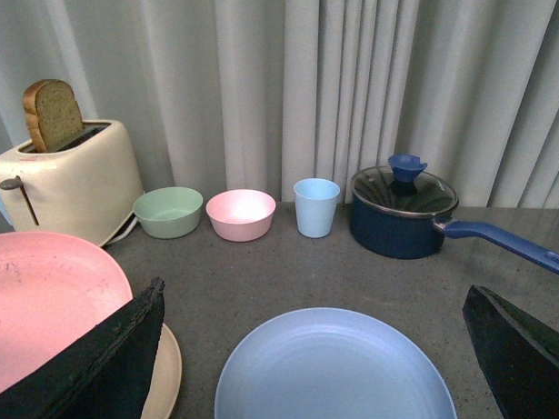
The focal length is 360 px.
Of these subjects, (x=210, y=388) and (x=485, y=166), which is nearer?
(x=210, y=388)

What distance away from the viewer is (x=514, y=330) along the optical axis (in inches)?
3.12

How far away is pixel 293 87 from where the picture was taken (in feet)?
1.939

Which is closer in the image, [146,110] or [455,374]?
[455,374]

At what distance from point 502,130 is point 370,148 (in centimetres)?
22.3

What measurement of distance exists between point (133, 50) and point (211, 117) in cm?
16.7

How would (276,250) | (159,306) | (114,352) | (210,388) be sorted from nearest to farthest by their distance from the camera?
(114,352) → (159,306) → (210,388) → (276,250)

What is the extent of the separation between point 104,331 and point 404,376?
369 millimetres

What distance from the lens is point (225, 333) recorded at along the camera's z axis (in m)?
0.435

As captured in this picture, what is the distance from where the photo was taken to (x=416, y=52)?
0.583 meters

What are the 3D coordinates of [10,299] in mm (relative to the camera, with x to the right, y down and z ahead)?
(-246, 82, 329)

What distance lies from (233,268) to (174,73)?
13.15 inches

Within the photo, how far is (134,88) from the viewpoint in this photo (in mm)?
648

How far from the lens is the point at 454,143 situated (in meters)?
0.660

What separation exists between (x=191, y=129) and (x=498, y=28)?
1.734 feet

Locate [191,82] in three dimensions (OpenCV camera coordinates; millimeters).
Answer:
(-150, -217, 619)

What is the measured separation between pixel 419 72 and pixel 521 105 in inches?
7.29

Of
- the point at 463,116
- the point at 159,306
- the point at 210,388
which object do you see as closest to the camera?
the point at 159,306

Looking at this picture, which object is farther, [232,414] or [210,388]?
[210,388]

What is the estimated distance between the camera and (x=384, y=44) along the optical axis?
1.795ft

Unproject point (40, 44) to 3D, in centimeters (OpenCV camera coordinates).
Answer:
(-40.8, -28.1, 61.8)

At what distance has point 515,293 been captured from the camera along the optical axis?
0.494 metres

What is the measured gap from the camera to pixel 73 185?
495 mm
